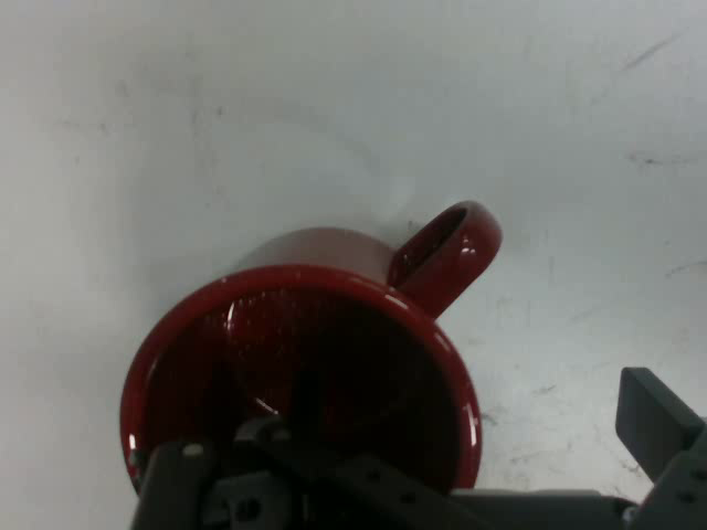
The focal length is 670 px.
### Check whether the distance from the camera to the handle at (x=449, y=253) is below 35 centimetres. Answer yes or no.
Yes.

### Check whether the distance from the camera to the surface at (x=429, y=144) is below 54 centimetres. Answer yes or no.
Yes.

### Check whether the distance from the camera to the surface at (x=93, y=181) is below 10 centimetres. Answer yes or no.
No.

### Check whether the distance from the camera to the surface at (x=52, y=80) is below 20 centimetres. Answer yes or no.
No.

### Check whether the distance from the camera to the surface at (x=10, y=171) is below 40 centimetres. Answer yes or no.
Yes.

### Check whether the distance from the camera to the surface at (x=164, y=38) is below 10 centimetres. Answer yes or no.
No.

